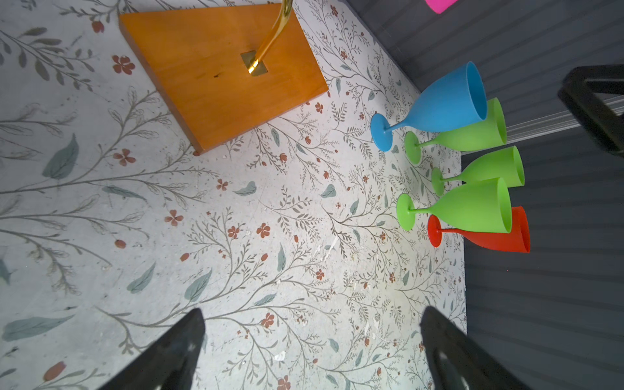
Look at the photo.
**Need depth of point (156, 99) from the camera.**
Seen from the camera, point (156, 99) lies at a depth of 20.8 cm.

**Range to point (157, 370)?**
The z-distance from the camera to point (157, 370) is 6.7 cm.

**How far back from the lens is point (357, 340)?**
The camera is separated from point (357, 340) by 33.7 cm.

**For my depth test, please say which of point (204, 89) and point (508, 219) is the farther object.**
Measured from the camera, the farther of point (204, 89) and point (508, 219) is point (508, 219).

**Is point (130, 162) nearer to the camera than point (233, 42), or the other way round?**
Of point (233, 42) and point (130, 162), nearest the camera position is point (130, 162).

